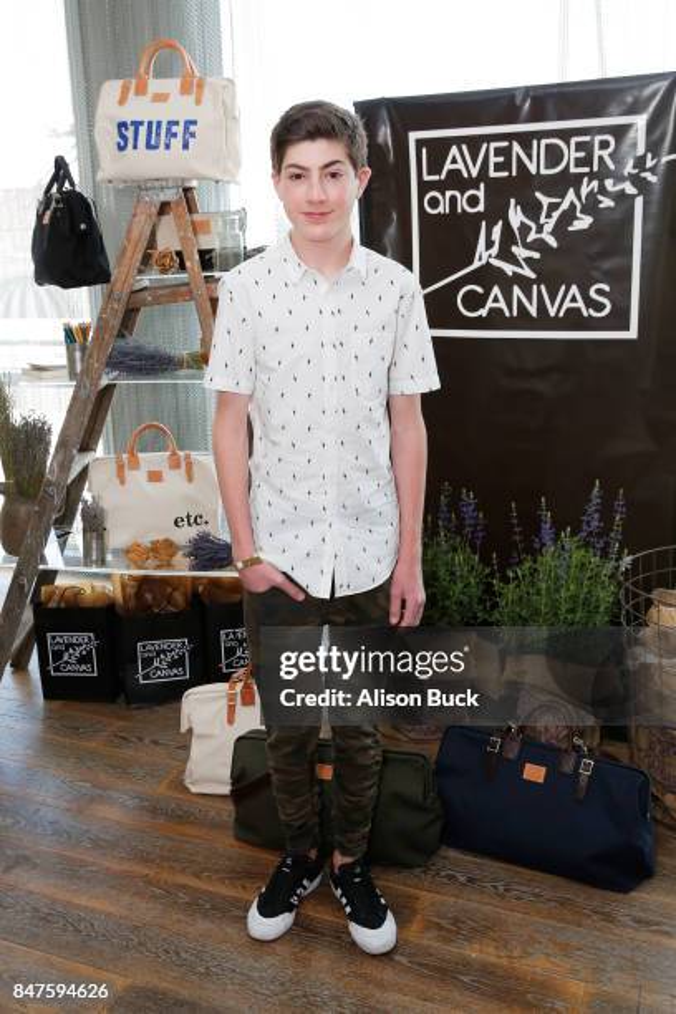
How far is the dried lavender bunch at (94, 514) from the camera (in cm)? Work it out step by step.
Edge pixels: (93, 497), (93, 532)
Physical span ≈ 10.3 cm
Span in the image = 532 − 497 = 35 px
Focal length ≈ 1050 px
Distance from the camera = focal length × physical span ÷ span in the image = 1050 × 10.3 ÷ 35 = 309.0 cm
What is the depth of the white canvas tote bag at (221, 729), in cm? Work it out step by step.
Edge pixels: (218, 682), (225, 796)
Physical span ≈ 28.5 cm
Span in the image = √((225 − 218)² + (796 − 682)²) = 114 px
Distance from the camera = focal length × physical span ÷ span in the image = 1050 × 28.5 ÷ 114 = 262.5 cm
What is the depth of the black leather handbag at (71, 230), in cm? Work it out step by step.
Edge pixels: (57, 156), (74, 289)
Physical span ≈ 36.6 cm
Span in the image = √((74 − 57)² + (289 − 156)²) = 134 px
Distance from the camera = focal length × physical span ÷ span in the image = 1050 × 36.6 ÷ 134 = 286.8 cm
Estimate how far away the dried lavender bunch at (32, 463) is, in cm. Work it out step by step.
Edge pixels: (35, 416), (22, 498)
Physical span ≈ 25.1 cm
Span in the image = √((35 − 22)² + (498 − 416)²) = 83 px
Distance from the camera = focal length × physical span ÷ span in the image = 1050 × 25.1 ÷ 83 = 317.5 cm
